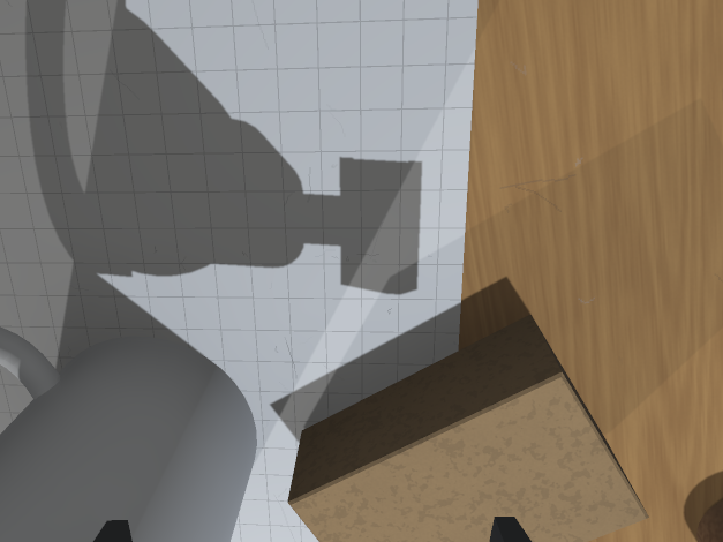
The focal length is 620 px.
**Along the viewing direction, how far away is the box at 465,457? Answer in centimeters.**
roughly 17.3 centimetres

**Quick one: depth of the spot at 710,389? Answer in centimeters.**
roughly 20.6 centimetres

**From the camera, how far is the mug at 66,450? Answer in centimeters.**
roughly 14.8 centimetres

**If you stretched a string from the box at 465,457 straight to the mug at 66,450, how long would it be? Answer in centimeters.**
roughly 10.5 centimetres

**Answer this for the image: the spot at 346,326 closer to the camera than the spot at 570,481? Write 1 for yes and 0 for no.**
0

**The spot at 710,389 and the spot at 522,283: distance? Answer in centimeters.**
roughly 7.1 centimetres

